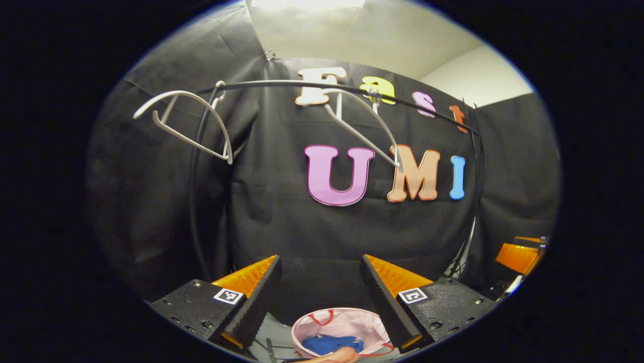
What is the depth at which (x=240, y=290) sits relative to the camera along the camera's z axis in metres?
0.076

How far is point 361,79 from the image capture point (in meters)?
0.709

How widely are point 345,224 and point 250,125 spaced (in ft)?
2.086

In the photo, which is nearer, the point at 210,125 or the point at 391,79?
the point at 210,125

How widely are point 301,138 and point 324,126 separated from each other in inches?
4.72

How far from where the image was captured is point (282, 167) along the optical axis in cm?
66.4

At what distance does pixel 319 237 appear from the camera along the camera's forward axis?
653mm

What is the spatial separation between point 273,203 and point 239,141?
1.060ft

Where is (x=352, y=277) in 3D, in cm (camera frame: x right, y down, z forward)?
(14.5, 50.5, 63.8)

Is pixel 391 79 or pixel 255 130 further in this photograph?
pixel 391 79

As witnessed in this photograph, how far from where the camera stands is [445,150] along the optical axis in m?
0.692

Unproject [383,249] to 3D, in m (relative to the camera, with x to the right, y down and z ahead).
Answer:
(0.289, 0.347, 0.659)

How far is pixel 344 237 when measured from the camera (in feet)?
2.159

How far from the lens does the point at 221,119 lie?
16.81 inches

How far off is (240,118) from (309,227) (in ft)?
1.931

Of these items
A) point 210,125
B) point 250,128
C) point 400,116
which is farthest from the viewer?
point 400,116

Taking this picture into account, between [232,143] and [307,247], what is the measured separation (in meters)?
0.572

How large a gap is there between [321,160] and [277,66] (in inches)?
28.55

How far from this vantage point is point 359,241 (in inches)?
25.96

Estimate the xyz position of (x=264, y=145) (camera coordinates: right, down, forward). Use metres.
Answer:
(-0.248, -0.189, 0.647)

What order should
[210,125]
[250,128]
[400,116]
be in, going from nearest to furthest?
[210,125] < [250,128] < [400,116]

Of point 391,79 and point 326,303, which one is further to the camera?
point 391,79

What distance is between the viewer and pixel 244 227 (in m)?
0.581
